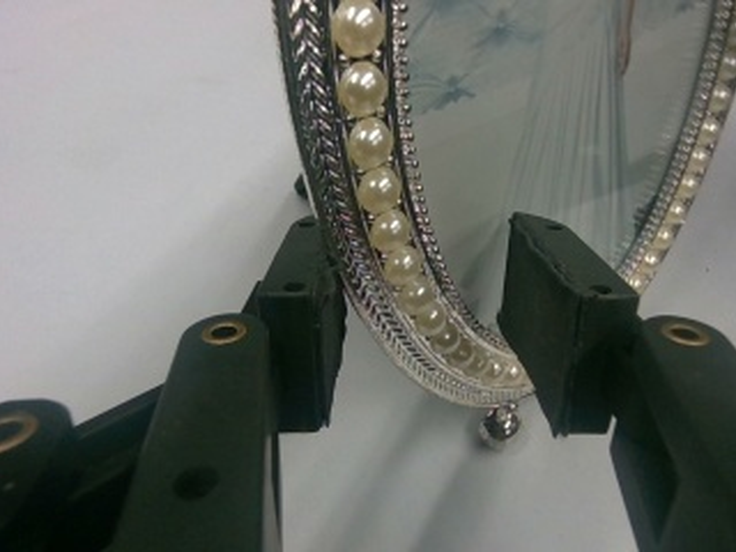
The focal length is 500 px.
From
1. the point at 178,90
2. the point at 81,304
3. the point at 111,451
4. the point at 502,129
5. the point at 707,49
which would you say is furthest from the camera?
the point at 178,90

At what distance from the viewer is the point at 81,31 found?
0.262 m

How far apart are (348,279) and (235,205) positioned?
0.121m

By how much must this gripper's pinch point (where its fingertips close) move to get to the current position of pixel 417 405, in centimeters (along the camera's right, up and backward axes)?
(0.4, -4.3, -4.0)

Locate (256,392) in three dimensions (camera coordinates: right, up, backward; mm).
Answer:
(-14, -14, -63)

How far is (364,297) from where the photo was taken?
0.283ft

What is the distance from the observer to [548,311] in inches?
3.26

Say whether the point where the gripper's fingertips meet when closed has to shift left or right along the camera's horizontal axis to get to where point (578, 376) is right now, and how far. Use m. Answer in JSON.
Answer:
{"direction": "right", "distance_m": 0.021}

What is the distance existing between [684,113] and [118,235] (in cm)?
18.9

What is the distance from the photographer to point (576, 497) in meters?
0.133

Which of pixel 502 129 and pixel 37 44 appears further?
pixel 37 44

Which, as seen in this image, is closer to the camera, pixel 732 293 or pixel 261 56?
pixel 732 293

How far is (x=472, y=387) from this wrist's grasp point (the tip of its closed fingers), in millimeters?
31

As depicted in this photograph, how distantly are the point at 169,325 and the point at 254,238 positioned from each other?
1.69 inches

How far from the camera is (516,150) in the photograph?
10.5cm

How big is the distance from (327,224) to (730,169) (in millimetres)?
222

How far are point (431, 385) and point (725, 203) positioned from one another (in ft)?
0.593

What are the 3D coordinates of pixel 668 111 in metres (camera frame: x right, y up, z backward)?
(0.086, 0.047, -0.137)

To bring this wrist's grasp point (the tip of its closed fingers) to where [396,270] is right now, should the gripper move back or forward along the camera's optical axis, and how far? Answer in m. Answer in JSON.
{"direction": "back", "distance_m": 0.022}

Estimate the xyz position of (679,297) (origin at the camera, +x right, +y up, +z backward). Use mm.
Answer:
(112, -8, -173)

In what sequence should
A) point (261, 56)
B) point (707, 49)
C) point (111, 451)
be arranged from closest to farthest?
point (111, 451) < point (707, 49) < point (261, 56)

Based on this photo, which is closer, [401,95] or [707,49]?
[401,95]

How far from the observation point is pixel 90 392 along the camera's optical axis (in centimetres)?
14.8

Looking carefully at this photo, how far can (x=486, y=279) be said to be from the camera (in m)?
0.104

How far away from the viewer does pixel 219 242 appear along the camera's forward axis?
0.598 ft

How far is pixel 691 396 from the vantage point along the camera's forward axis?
0.194ft

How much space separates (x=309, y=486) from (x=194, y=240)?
96 millimetres
